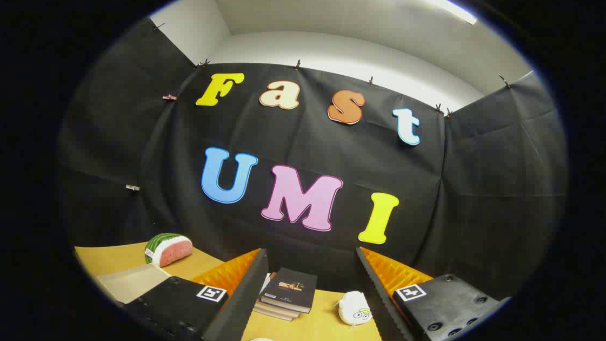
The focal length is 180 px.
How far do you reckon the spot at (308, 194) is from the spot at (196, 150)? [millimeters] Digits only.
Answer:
703
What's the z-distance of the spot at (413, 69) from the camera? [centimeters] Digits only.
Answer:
109.8
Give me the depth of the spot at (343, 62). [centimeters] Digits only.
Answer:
111.0
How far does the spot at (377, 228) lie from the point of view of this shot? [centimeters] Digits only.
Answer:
80.9
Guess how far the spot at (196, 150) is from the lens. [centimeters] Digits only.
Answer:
89.7
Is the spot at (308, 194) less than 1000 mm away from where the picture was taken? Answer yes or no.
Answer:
Yes.
